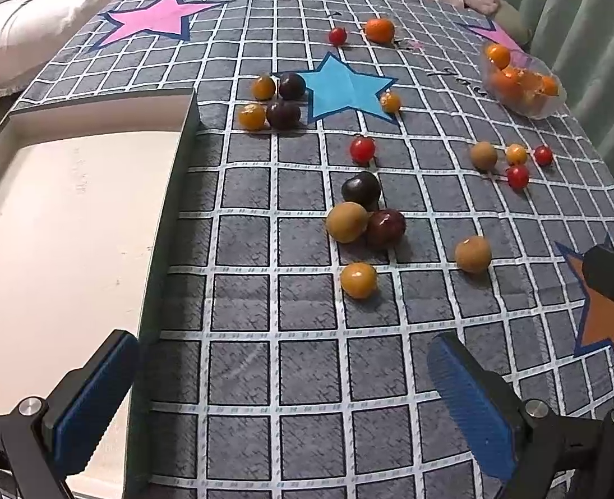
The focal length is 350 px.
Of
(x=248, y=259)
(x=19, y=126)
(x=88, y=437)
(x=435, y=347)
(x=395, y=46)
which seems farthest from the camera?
(x=395, y=46)

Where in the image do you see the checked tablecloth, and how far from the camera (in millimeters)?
(278, 356), 190 millimeters

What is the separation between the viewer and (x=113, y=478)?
0.138 meters

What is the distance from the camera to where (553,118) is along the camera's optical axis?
36.1 centimetres

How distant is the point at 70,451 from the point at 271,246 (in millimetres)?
179

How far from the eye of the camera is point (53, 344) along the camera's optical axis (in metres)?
0.168

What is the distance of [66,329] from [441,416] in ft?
0.771

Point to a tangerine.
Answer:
(379, 30)

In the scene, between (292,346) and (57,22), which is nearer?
(292,346)

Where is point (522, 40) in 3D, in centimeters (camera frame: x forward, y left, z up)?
(76.4, -67.8, 62.1)

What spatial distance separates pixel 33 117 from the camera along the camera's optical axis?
0.241m

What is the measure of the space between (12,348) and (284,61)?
1.219 feet

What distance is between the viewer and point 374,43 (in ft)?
1.265

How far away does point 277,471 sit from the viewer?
0.157 metres

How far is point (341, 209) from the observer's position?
8.58 inches

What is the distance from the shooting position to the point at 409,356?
19.6 cm

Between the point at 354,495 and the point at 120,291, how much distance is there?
18.3 cm

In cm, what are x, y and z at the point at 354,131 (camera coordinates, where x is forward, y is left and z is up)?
(28.9, -4.2, 10.3)

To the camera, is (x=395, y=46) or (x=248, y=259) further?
(x=395, y=46)
